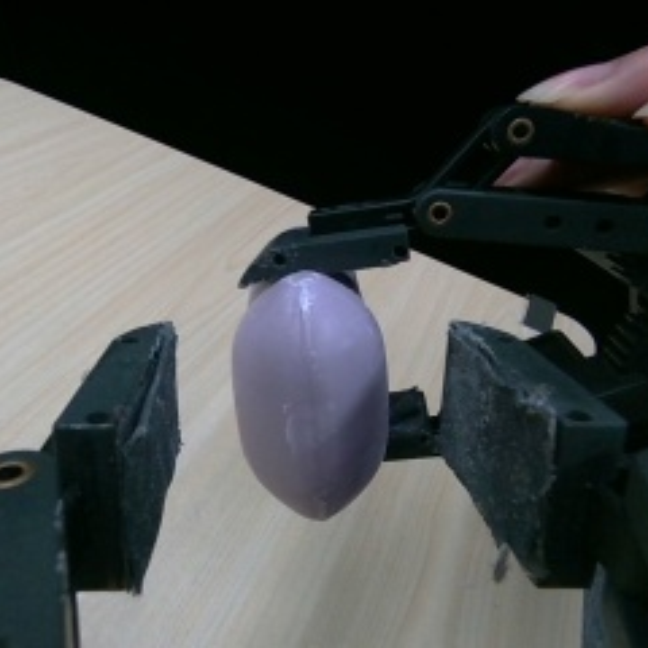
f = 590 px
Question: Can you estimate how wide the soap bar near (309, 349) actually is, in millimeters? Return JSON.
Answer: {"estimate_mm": 31}

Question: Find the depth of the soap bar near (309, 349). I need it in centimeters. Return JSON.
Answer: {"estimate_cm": 10.7}

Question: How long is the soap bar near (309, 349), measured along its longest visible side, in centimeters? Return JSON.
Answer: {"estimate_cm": 4.9}

